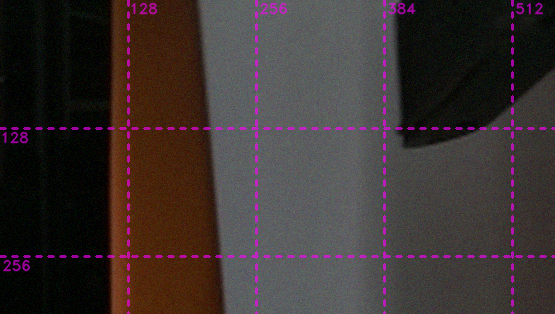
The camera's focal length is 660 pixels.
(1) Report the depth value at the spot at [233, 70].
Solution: 0.369 m
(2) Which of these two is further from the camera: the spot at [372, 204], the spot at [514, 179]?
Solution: the spot at [372, 204]
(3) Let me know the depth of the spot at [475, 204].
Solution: 0.167 m
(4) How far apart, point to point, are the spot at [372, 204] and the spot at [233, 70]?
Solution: 0.174 m
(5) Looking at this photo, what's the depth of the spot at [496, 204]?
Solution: 0.159 m
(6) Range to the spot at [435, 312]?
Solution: 0.183 m
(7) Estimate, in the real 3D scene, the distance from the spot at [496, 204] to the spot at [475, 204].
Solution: 0.008 m
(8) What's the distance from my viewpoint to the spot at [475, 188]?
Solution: 0.167 m
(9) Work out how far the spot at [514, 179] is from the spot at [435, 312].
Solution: 0.048 m
